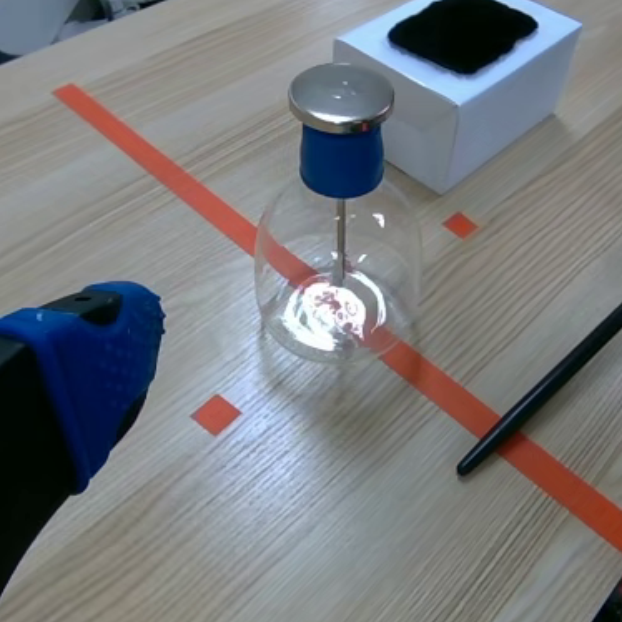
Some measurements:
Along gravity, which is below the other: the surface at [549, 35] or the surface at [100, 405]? surface at [549, 35]
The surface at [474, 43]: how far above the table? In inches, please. 3.3
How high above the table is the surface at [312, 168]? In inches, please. 4.8
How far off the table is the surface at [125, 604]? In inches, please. 0.0
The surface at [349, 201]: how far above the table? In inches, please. 4.1
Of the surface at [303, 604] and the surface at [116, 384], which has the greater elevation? surface at [116, 384]
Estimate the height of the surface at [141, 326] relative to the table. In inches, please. 9.2
